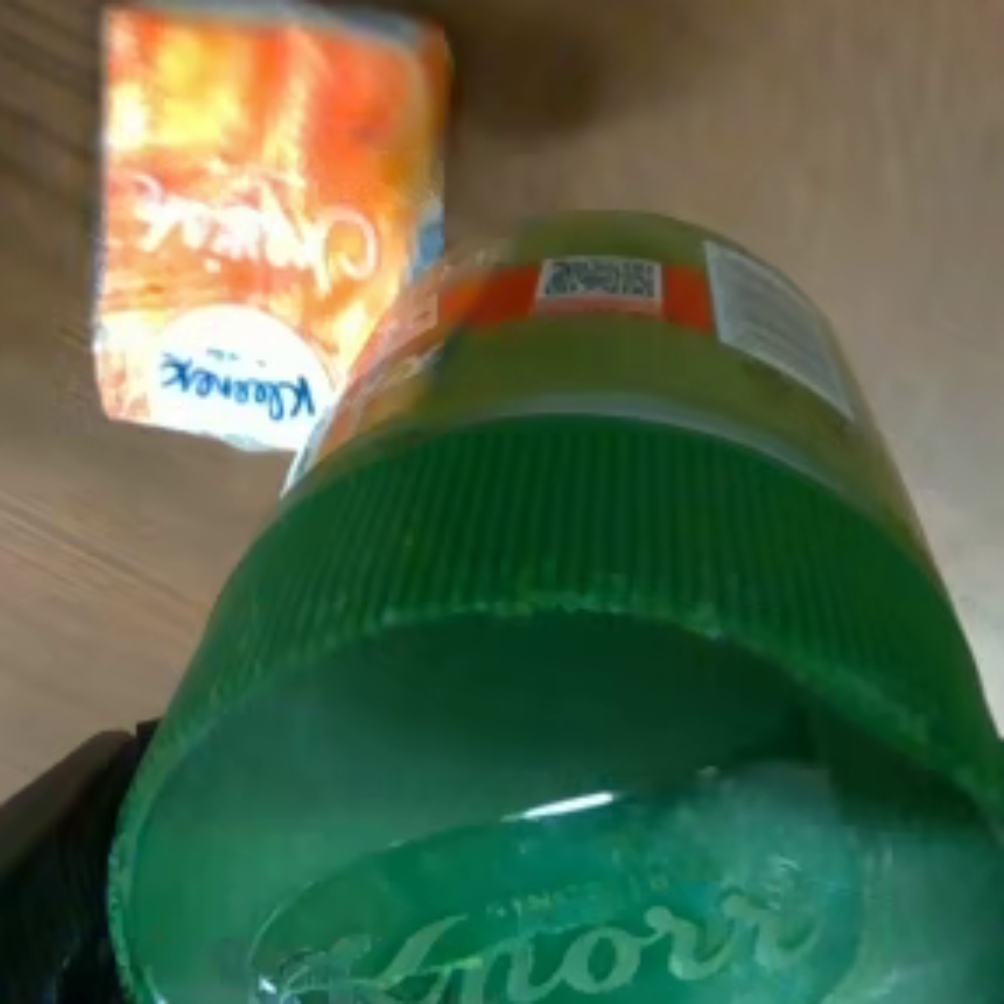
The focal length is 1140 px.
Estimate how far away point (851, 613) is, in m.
0.08
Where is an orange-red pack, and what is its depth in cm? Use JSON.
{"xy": [271, 92], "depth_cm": 18.4}
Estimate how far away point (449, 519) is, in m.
0.08
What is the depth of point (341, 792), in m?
0.08
